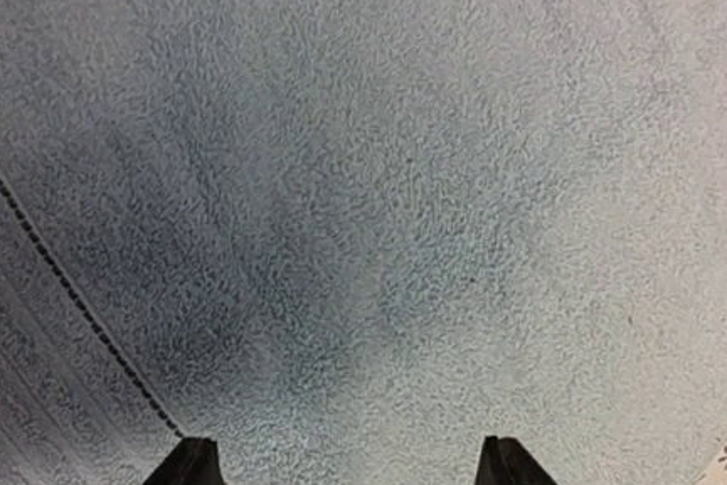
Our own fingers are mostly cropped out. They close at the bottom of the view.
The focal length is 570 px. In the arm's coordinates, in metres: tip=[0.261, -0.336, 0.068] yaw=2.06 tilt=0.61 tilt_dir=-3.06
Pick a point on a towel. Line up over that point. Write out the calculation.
Towel: at (411, 120)
Where the gripper would land: (290, 384)
Error right in the image ≈ 0.036 m
Error up in the image ≈ 0.076 m
Image right, in the arm's axes = (cos(yaw), sin(yaw)) = (cos(2.06), sin(2.06)) = (-0.470, 0.883)
Image up, in the arm's axes = (-sin(yaw), cos(yaw)) = (-0.883, -0.470)
Move = error right * image right + error up * image up = 0.036 * (-0.470, 0.883) + 0.076 * (-0.883, -0.470) = (-0.084, -0.004) m
Goal = tip + move = (0.261, -0.336) + (-0.084, -0.004) = (0.177, -0.340) m
Distance to move = sqrt((-0.084)^2 + (-0.004)^2) = 0.084 m
Already lined up (within 0.02 m)? 0.084 >= 0.02, so no
